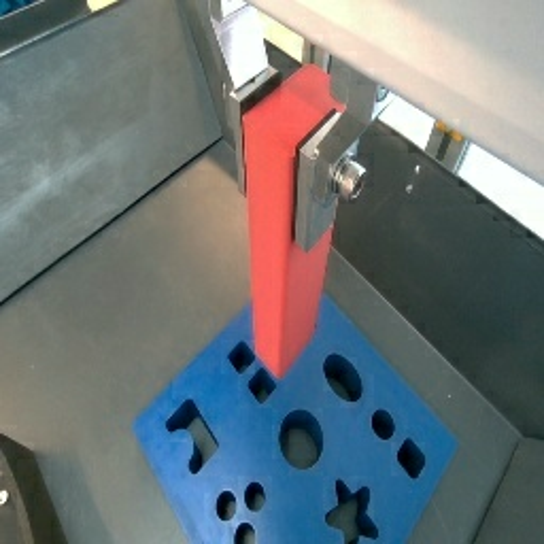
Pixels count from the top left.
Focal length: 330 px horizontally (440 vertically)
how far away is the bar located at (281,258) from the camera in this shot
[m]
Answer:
approximately 0.150 metres
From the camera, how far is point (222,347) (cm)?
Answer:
approximately 36.2 centimetres
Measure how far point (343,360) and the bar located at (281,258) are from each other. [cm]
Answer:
approximately 23.7 centimetres
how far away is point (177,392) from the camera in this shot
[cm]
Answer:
approximately 34.0 centimetres
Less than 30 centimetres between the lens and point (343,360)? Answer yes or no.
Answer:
no
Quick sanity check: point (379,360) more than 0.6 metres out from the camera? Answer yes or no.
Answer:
no
